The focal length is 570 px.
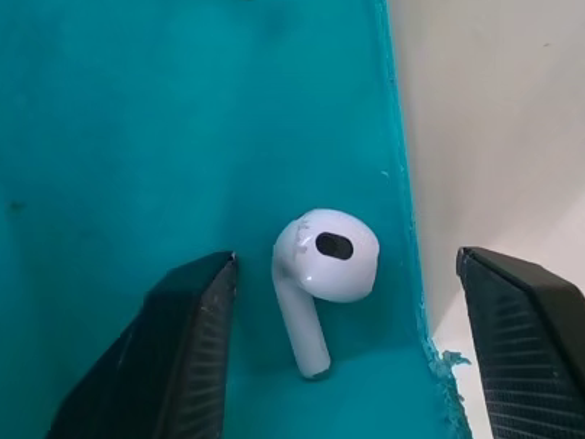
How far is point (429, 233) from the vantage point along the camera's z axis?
109 mm

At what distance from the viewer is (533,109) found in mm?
107

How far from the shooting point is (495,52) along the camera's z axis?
104mm

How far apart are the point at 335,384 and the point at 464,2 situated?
0.073 meters

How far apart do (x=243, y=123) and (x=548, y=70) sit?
5.8cm

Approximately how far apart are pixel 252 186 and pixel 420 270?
3.6cm

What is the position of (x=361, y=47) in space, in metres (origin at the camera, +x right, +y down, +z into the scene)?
(0.012, -0.030, 0.100)

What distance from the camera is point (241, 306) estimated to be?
11.0 cm

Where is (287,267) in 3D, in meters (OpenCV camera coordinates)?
(-0.001, 0.008, 0.101)

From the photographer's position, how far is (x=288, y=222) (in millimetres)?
106

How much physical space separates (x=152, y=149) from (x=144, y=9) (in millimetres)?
24

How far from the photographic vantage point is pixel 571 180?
0.362 feet

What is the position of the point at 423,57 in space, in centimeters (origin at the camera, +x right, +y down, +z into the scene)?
(2.4, -3.0, 10.3)

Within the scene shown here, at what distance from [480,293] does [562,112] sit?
4.4 centimetres

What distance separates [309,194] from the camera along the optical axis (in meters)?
0.105

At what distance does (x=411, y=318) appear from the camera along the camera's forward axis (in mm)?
110

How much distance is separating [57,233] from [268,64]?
50mm

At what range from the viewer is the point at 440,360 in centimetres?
10.8
